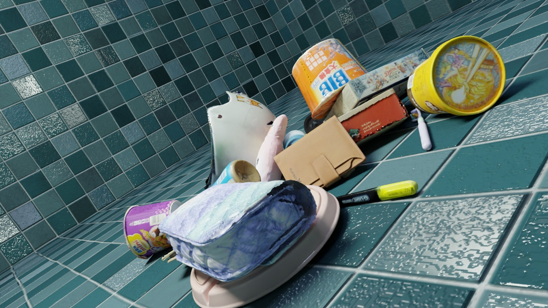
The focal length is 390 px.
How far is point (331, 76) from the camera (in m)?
0.763
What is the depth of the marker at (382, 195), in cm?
50.0
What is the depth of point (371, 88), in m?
0.787
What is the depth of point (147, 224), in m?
0.749
